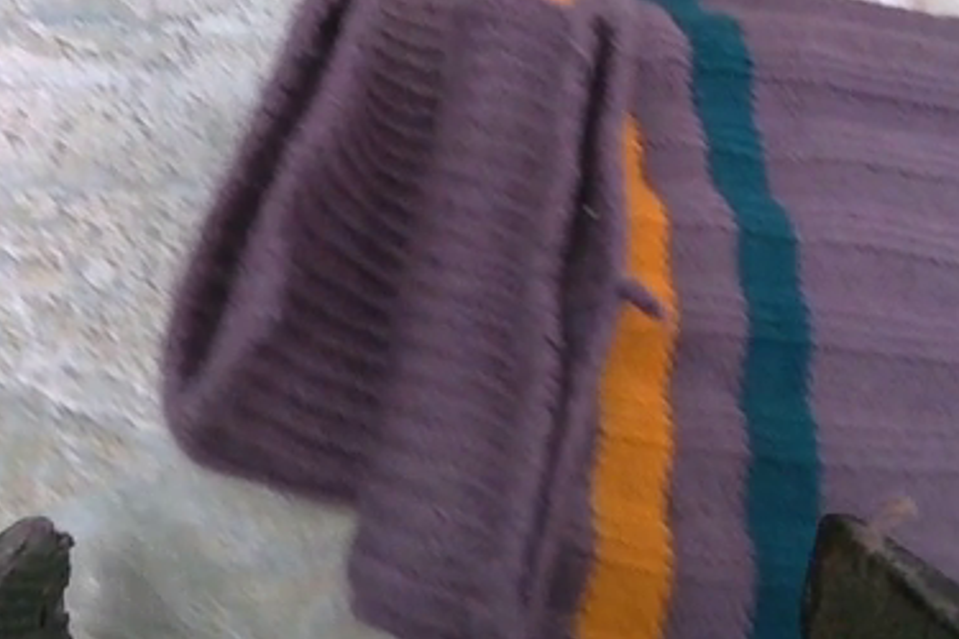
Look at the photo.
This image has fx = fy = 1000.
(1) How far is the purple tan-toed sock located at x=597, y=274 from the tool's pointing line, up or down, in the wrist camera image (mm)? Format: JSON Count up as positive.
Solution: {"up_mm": 15}
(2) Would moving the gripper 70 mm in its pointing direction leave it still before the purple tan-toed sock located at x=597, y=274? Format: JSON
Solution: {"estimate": false}
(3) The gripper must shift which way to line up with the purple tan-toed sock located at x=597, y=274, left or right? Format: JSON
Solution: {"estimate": "right"}
